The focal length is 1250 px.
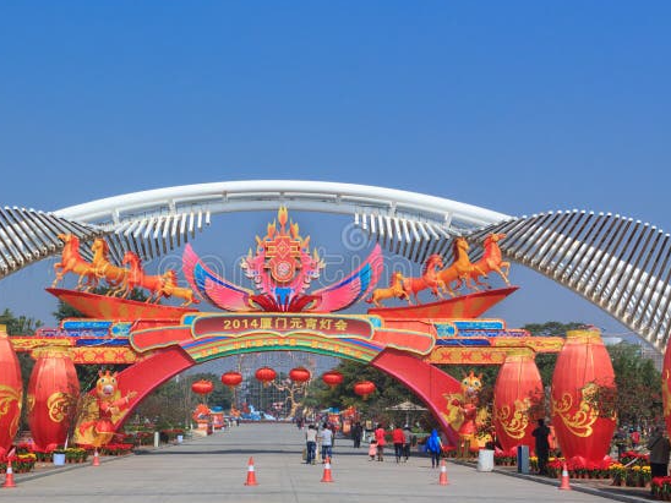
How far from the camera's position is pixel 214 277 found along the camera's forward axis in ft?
146

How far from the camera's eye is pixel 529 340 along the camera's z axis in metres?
42.6

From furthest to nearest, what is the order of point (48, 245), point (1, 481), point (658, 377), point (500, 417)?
point (658, 377)
point (48, 245)
point (500, 417)
point (1, 481)

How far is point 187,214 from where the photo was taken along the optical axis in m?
47.8

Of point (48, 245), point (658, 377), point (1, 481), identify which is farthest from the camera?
point (658, 377)

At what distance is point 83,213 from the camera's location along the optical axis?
154ft

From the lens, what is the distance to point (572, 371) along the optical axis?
30.2 meters

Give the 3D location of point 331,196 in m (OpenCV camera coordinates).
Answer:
(-0.17, -2.12, 48.36)

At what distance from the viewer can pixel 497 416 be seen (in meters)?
37.5

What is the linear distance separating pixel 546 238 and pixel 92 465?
1845cm

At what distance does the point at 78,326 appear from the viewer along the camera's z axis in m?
42.7

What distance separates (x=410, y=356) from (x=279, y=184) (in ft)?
31.8

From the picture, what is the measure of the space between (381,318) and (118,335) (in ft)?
29.5

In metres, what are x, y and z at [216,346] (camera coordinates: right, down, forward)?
(-4.05, 3.24, 42.42)

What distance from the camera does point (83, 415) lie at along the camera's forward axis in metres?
41.3

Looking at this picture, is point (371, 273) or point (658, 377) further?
point (658, 377)

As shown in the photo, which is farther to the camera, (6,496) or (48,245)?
(48,245)

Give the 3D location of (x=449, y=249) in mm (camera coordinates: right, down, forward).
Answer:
(4225, -90, 46575)

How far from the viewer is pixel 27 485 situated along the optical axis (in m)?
25.9

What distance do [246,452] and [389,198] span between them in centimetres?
1185

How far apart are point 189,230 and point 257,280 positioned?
4.22 meters

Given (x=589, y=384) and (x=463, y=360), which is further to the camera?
(x=463, y=360)

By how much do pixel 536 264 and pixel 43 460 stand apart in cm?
1897
